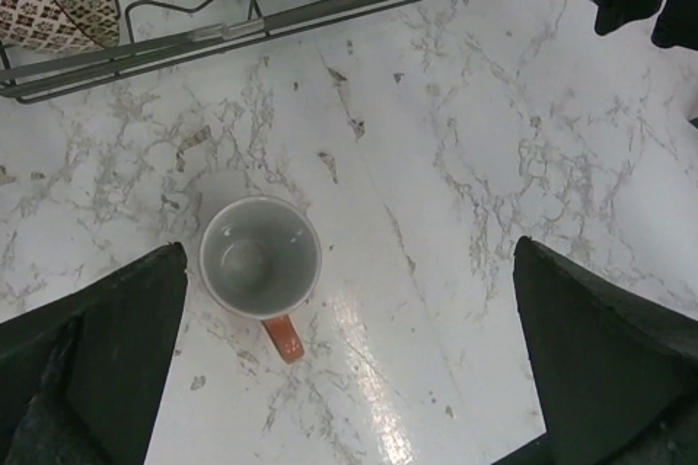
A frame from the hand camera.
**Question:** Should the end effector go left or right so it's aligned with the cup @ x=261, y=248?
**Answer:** left

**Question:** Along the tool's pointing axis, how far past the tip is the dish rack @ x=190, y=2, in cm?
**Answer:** 30

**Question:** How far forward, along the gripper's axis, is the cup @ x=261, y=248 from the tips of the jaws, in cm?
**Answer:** 14

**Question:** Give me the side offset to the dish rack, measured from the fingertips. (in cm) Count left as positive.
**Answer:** +12

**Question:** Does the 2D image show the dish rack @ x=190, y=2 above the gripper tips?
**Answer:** yes

